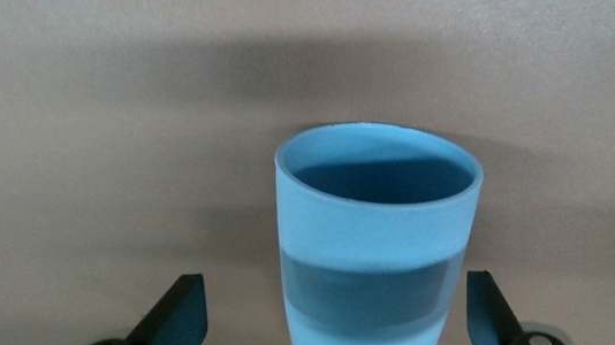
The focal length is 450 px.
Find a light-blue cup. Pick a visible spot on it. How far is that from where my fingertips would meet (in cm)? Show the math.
Where the fingertips would meet: at (337, 283), depth ≈ 16.4 cm
Light-blue cup: at (367, 300), depth ≈ 15.4 cm
Ahead = object depth − fingertip depth = 15.4 − 16.4 = -1.0 cm
Right of the fingertips ≈ 1.1 cm
Down from the fingertips ≈ 0.3 cm
Straight-line distance = √(ahead² + right² + down²) = √((-1.0)² + 1.1² + 0.3²) = 1.5 cm
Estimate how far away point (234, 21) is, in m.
0.193
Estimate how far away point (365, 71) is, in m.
0.193
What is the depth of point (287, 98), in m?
0.199
